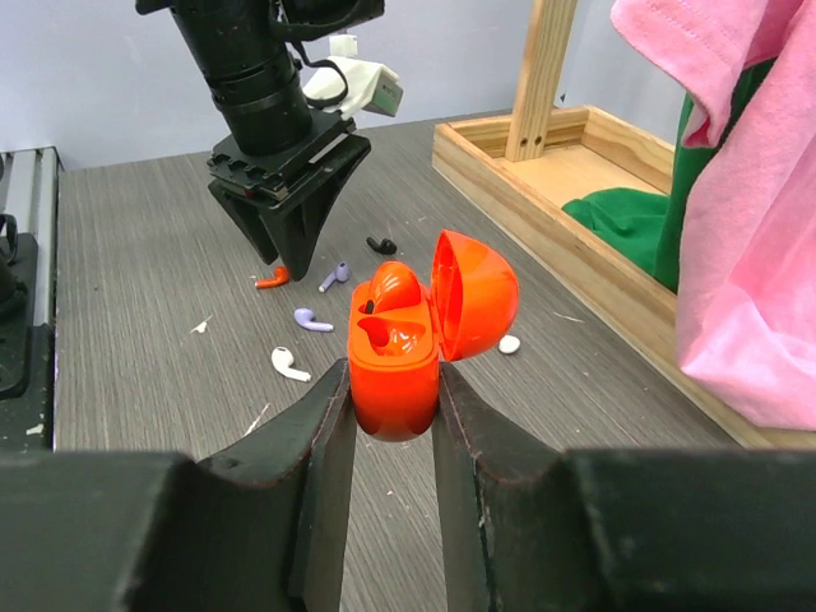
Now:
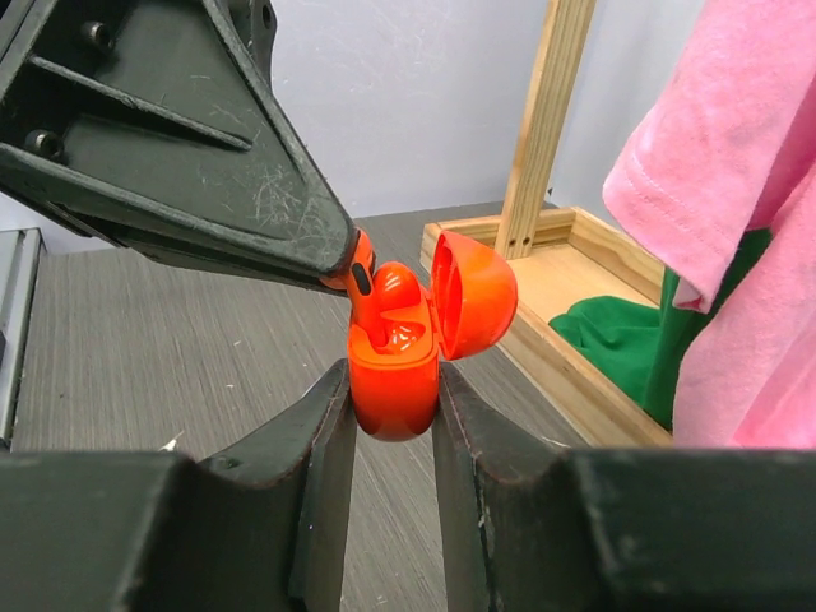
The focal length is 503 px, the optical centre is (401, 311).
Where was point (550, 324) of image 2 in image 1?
[562, 208]
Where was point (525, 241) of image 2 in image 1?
[537, 141]
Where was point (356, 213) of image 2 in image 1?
[366, 124]
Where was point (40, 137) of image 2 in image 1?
out of view
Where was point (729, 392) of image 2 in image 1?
[734, 216]
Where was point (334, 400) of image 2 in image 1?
on the gripper
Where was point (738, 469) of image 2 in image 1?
on the gripper
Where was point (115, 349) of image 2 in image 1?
[141, 249]
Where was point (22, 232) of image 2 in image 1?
[38, 151]
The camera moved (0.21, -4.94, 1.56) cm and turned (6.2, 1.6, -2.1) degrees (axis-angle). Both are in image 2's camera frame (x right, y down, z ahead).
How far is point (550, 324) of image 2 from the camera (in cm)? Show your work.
Match in image 1: (562, 208)
Lens distortion: small
Without the rotation = (562, 208) rotated by (-6.2, -1.6, 2.1) degrees = (547, 270)
Parallax in y = 270 - 324 = -54 px
Pixels from centre = 270 - 311 = -41 px
Depth = (focal length * move down - pixels from centre * move ahead) / parallax = (503 * (-4.94) - (-41) * 1.56) / (-54) = (-2484.82 - (-63.96)) / (-54) = -2420.86 / (-54) = 44.8 cm
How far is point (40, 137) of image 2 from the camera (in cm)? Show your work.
Match in image 1: out of view, so can't triangulate
Estimated depth ~ 10.9 cm
